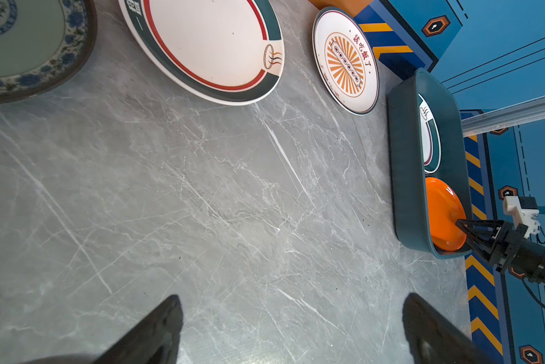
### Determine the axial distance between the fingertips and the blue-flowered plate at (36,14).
15.6 cm

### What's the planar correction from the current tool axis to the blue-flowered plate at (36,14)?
left: 20.1 cm, up: 11.5 cm

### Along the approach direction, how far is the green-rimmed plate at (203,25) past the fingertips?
24.4 cm

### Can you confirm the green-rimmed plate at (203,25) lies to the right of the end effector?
no

